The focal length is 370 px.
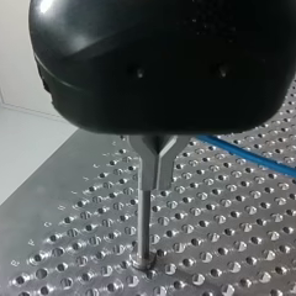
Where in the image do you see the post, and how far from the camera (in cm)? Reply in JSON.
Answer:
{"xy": [143, 227], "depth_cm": 24.3}

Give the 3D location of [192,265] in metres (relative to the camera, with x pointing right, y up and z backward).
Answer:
(0.032, -0.083, -0.267)

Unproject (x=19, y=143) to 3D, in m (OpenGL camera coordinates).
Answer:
(-0.538, 0.018, -1.539)

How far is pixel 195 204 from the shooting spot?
31.6 centimetres

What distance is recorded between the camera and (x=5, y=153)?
1490mm

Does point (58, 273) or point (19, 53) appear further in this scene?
point (19, 53)

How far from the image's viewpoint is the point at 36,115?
1711 mm

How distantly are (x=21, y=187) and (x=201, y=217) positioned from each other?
0.159 m

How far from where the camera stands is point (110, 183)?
33.5 centimetres

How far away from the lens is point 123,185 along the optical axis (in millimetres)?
332

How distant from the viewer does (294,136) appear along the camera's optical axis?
0.399 metres

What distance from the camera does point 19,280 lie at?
0.830 ft

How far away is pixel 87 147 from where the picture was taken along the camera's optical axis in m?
0.378

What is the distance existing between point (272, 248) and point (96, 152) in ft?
0.598

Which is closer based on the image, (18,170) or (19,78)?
(18,170)

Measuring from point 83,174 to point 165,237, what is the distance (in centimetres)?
10.3

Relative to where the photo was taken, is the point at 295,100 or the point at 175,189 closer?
the point at 175,189

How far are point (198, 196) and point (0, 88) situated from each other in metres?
1.565
